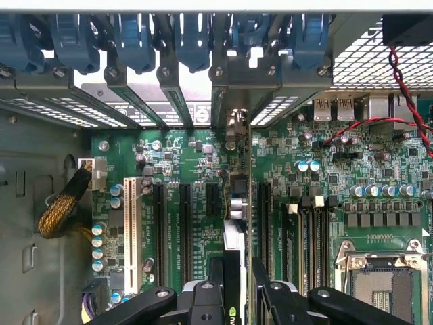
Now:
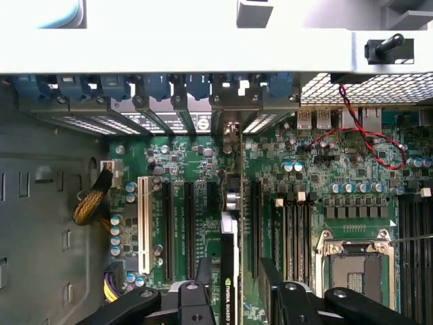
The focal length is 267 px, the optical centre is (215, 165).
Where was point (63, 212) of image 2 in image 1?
[25, 222]
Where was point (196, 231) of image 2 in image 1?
[194, 241]
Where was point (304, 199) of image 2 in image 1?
[322, 204]
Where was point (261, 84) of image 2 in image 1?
[279, 52]
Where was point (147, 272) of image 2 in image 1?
[135, 291]
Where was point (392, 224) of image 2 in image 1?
[424, 234]
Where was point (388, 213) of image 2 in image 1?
[420, 221]
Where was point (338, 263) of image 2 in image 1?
[361, 279]
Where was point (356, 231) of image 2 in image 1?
[382, 241]
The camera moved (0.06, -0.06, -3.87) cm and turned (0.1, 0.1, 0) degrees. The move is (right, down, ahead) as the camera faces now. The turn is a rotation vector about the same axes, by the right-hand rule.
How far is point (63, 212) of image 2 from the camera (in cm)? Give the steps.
In image 1: (25, 222)
Lens distortion: small
Corrected for the turn = (25, 222) rotated by (-0.1, -0.1, 0) degrees = (24, 223)
Disparity in x = 24 - 63 = -39 px
Pixels from centre = 24 - 215 = -191 px
Depth = (focal length * move right - pixels from centre * move ahead) / disparity = (267 * 0.06 - (-191) * (-3.87)) / (-39) = (16.02 - 739.17) / (-39) = -723.15 / (-39) = 18.5 cm
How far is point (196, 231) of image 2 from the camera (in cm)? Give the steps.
In image 1: (194, 241)
Lens distortion: small
Corrected for the turn = (194, 241) rotated by (-0.1, -0.1, 0) degrees = (194, 242)
Disparity in y = 242 - 231 = 11 px
Pixels from centre = 242 - 165 = 77 px
Depth = (focal length * move down - pixels from centre * move ahead) / disparity = (267 * (-0.06) - 77 * (-3.87)) / 11 = (-16.02 - (-297.99)) / 11 = 281.97 / 11 = 25.6 cm
